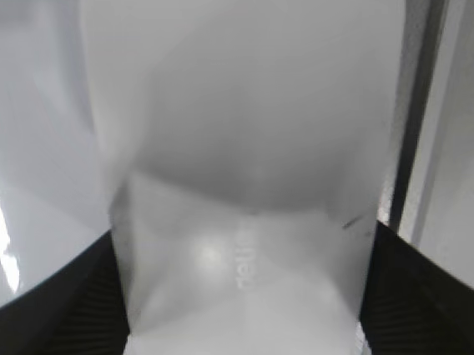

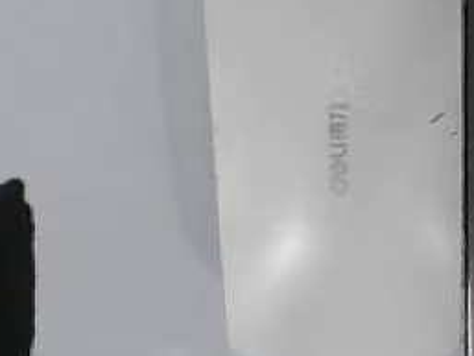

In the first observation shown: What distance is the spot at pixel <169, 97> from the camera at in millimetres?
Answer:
79 mm
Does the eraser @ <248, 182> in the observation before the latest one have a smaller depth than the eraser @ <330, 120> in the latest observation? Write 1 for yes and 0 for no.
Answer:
1
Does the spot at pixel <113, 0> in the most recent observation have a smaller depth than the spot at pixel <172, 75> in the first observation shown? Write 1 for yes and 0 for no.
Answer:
0
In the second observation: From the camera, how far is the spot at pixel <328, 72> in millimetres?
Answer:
239 mm
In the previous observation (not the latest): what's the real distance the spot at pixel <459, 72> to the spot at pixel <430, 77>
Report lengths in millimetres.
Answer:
8 mm
